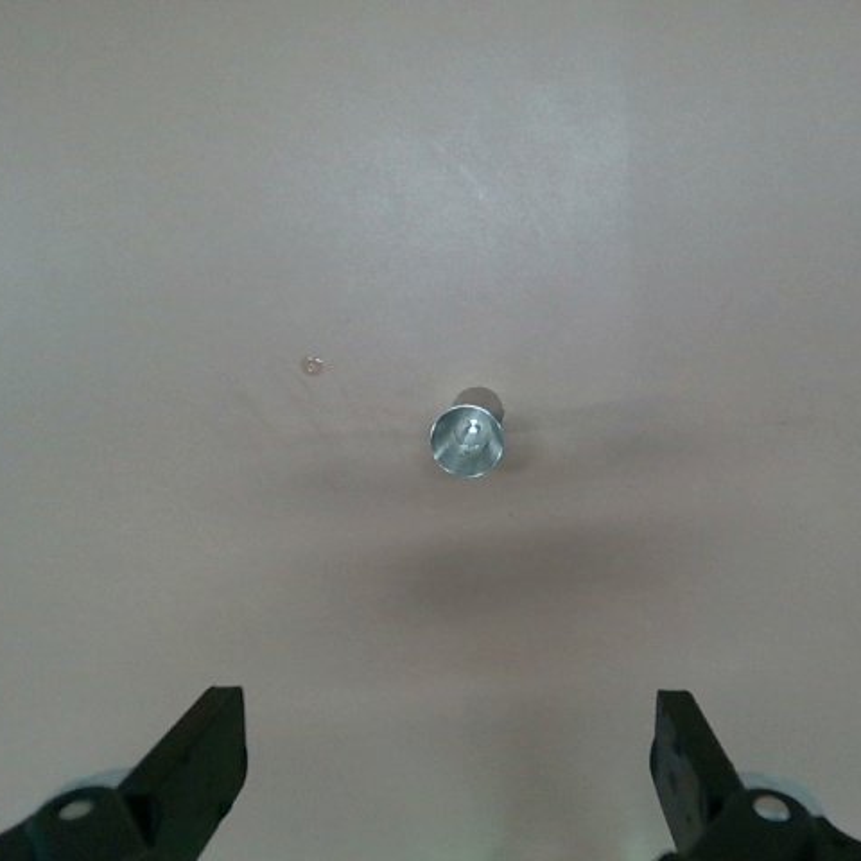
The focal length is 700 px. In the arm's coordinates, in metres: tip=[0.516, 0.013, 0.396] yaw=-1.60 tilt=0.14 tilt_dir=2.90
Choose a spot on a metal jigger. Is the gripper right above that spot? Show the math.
Metal jigger: at (467, 438)
Where the gripper would land: (495, 433)
Offset right in the picture ≈ -0.018 m
Offset up in the picture ≈ -0.003 m
Picture right, in the arm's axes = (cos(yaw), sin(yaw)) = (cos(-1.60), sin(-1.60)) = (-0.029, -1.000)
Picture up, in the arm's axes = (-sin(yaw), cos(yaw)) = (1.000, -0.029)
Move = offset right × picture right + offset up × picture up = -0.018 × (-0.029, -1.000) + (-0.003) × (1.000, -0.029) = (-0.002, 0.018) m
Goal = tip + move = (0.516, 0.013) + (-0.002, 0.018) = (0.514, 0.031) m
Length of the move = √((-0.002)² + 0.018²) = 0.018 m
Lined up (within 0.02 m)? 0.018 < 0.02, so yes
